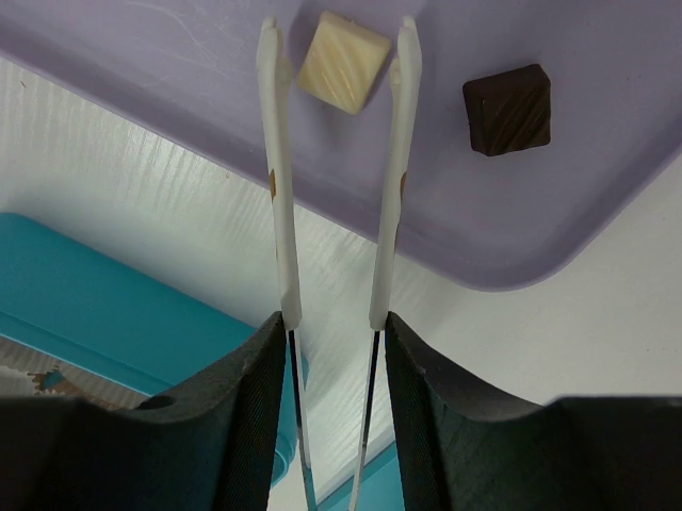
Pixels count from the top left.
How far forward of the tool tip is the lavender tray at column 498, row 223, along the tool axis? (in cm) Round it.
Approx. 5 centimeters.
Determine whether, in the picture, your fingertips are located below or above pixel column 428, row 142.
The fingertips appear below pixel column 428, row 142 in the picture.
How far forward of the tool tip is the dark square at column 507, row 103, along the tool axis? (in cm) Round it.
Approx. 5 centimeters.
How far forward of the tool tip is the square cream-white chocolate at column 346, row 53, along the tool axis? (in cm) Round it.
Approx. 6 centimeters.
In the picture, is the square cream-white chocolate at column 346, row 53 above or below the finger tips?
The square cream-white chocolate at column 346, row 53 appears above the finger tips in the picture.
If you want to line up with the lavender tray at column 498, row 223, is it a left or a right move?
It's right for the lavender tray at column 498, row 223.
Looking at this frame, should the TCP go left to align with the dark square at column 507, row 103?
No
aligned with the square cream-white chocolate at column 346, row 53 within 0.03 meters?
No
